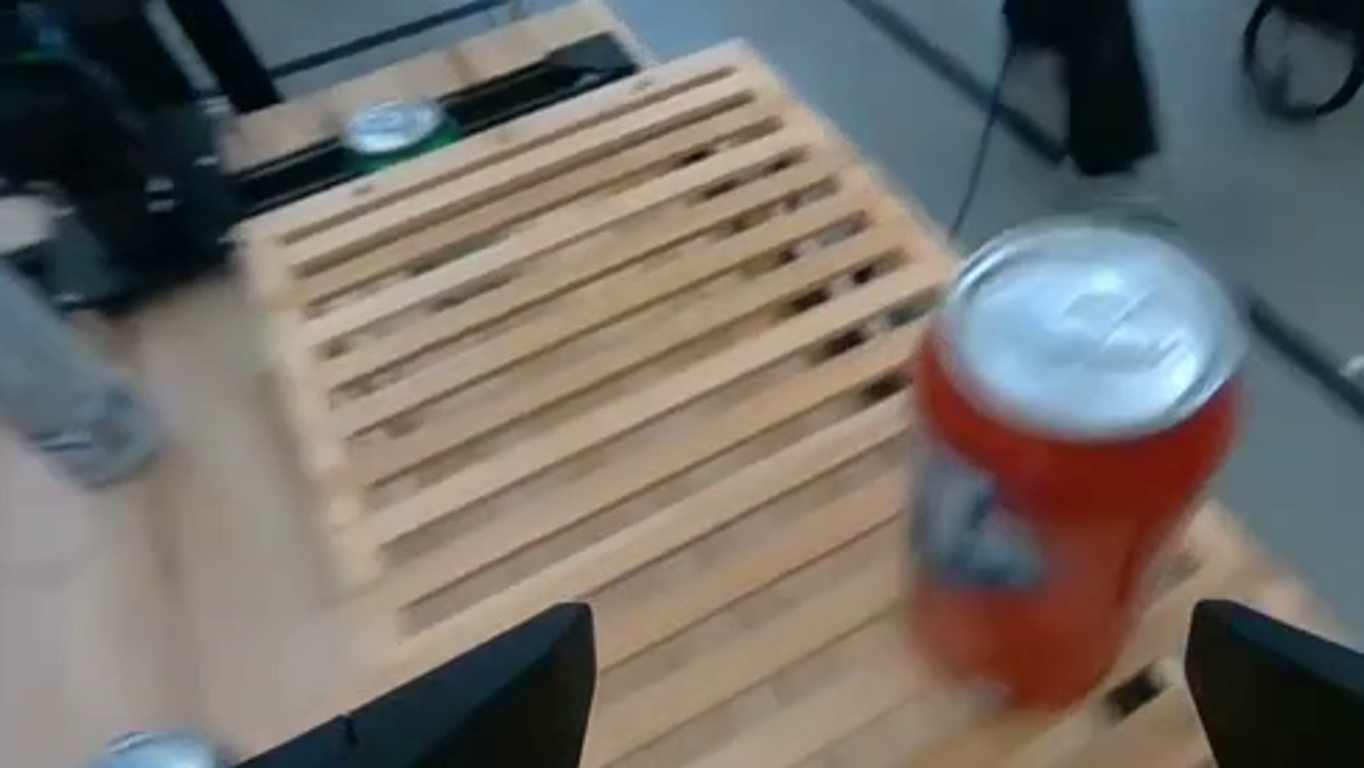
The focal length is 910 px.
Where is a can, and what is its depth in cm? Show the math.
Location: (1082, 348)
Edge pixels: (917, 381), (1182, 523)
Apparent span = sqrt((1182 - 917)**2 + (523 - 381)**2) = 301 px
True span ~ 6.0 cm
Distance = focal length * true span / apparent span = 910 * 6.0 / 301 = 18.1 cm
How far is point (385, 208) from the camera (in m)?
0.407
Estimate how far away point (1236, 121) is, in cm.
204.9
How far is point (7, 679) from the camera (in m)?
0.473
